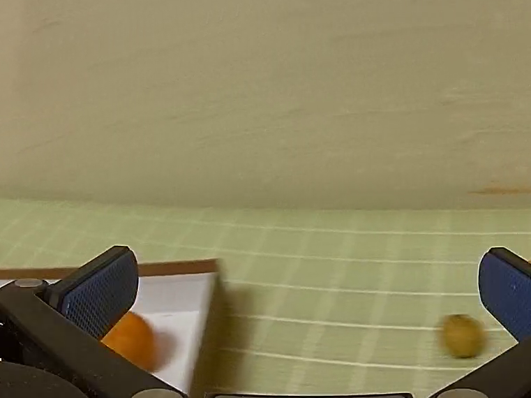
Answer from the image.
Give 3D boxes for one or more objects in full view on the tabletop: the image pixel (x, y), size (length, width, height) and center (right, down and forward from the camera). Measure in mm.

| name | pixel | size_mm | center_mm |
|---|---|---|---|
| small brown round fruit | [462, 336] | [23, 16, 25] | [112, 87, 283] |

